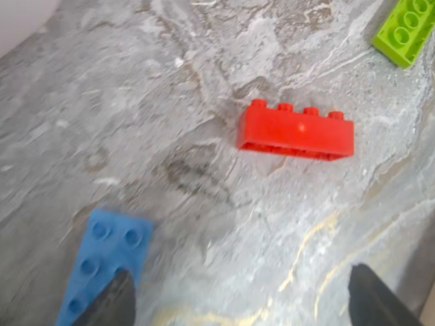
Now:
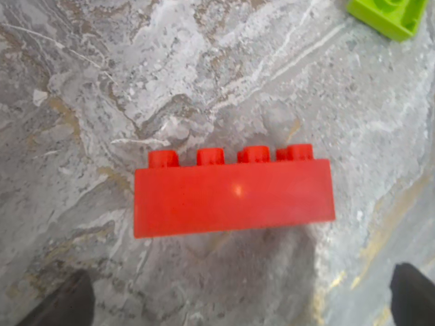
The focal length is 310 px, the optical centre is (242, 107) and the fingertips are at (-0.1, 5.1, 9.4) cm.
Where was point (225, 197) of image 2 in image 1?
[293, 130]
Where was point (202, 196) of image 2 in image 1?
[280, 126]
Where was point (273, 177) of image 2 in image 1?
[321, 125]
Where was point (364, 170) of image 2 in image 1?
[370, 144]
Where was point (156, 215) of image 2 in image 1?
[253, 131]
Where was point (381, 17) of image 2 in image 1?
[393, 50]
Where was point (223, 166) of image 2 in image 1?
[293, 113]
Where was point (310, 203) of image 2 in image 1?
[341, 144]
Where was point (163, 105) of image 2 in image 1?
[250, 81]
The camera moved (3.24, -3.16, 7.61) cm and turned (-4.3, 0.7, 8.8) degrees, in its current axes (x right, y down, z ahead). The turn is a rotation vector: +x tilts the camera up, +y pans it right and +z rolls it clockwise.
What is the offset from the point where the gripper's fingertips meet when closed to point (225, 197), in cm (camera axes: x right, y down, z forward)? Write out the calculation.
In image 1: (293, 130)
Lens distortion: small
Corrected for the turn = (293, 130) rotated by (4.3, -0.7, -8.8) degrees = (290, 99)
Parallax in y = 99 - 197 = -98 px
Pixels from centre = 99 - 107 = -8 px
Depth = (focal length * move down - pixels from centre * move ahead) / parallax = (310 * (-3.16) - (-8) * 7.61) / (-98) = (-979.6 - (-60.88)) / (-98) = -918.72 / (-98) = 9.4 cm
Right of the camera: about -0.5 cm
Down from the camera: about 2.5 cm
Offset = (right, down, depth) - fingertips = (-0.5, 2.5, 9.4) - (-0.1, 5.1, 9.4) = (-0.4, -2.6, 0.0) cm
Would closing now pinch that exact spot? no
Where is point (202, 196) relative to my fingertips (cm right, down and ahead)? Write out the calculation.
In image 1: (280, 126)
Lens distortion: small
Corrected for the turn = (280, 126) rotated by (4.3, -0.7, -8.8) degrees = (277, 97)
Parallax in y = 97 - 196 = -99 px
Pixels from centre = 97 - 107 = -10 px
Depth = (focal length * move down - pixels from centre * move ahead) / parallax = (310 * (-3.16) - (-10) * 7.61) / (-99) = (-979.6 - (-76.1)) / (-99) = -903.5 / (-99) = 9.1 cm
Right of the camera: about -1.2 cm
Down from the camera: about 2.4 cm
Offset = (right, down, depth) - fingertips = (-1.2, 2.4, 9.1) - (-0.1, 5.1, 9.4) = (-1.1, -2.7, -0.3) cm
Would closing now pinch that exact spot? no
